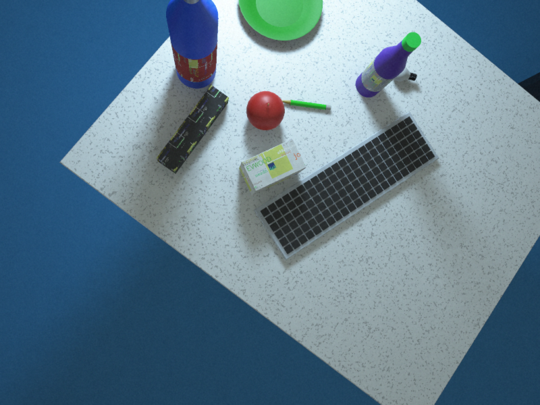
### Let me know the depth of the box near (193, 129). Tell me briefly.
Its depth is about 91.3 centimetres.

### How far from the camera would you say the keyboard near (345, 185) is? Tell me briefly.
Its depth is about 97.5 centimetres.

### please estimate depth for the bottle near (387, 66)
Tell me briefly.
86.7 centimetres.

### Are the camera and the marker near (308, 104) separated by more than 180 centimetres? Reply YES or NO.
NO

